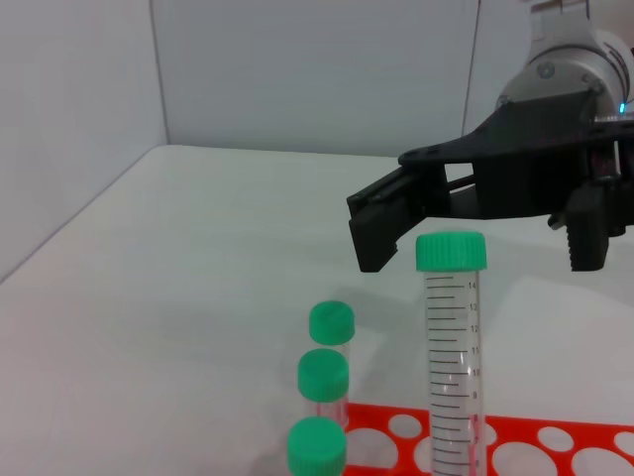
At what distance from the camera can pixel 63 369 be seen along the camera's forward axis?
0.410m

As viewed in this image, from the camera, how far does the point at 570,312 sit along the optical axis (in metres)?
0.475

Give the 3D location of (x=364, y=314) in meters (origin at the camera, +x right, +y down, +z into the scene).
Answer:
(0.042, 0.058, 0.469)

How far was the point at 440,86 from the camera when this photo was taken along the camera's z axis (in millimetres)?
730

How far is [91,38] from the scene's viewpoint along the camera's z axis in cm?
59.7

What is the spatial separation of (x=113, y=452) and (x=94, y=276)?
0.197 m

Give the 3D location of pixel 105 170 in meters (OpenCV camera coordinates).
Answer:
(-0.220, -0.076, 0.653)

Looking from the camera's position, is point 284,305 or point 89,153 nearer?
point 284,305

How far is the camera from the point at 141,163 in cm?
72.7

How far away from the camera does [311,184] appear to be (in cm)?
68.3

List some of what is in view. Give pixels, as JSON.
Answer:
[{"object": "green cap", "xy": [451, 251]}]

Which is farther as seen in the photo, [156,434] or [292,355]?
[292,355]

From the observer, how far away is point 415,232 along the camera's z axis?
0.588 metres

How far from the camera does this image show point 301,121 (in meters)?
0.769

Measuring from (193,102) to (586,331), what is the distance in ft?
1.758

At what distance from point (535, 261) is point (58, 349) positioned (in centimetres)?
39.8

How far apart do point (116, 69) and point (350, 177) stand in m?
0.282
